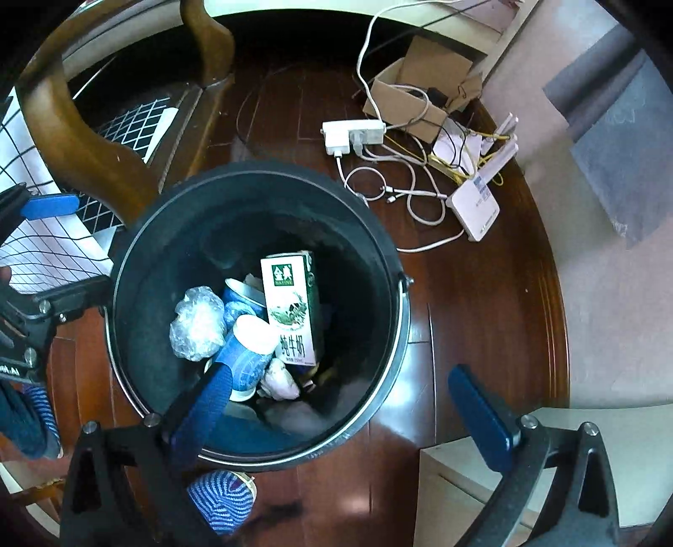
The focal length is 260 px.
Query: Estimate how far from the lens the spot at (208, 456) is. A rough figure will do.
Result: 13 centimetres.
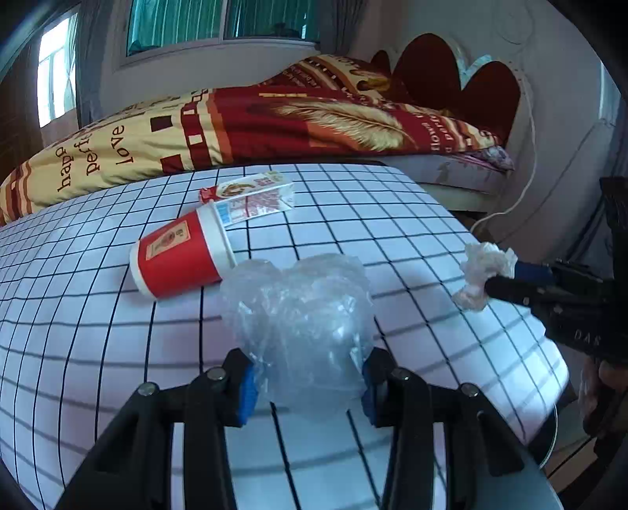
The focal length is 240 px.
Query: Estimate how far from the lens the spot at (153, 129) is. A rough figure will do.
Result: 34 centimetres.
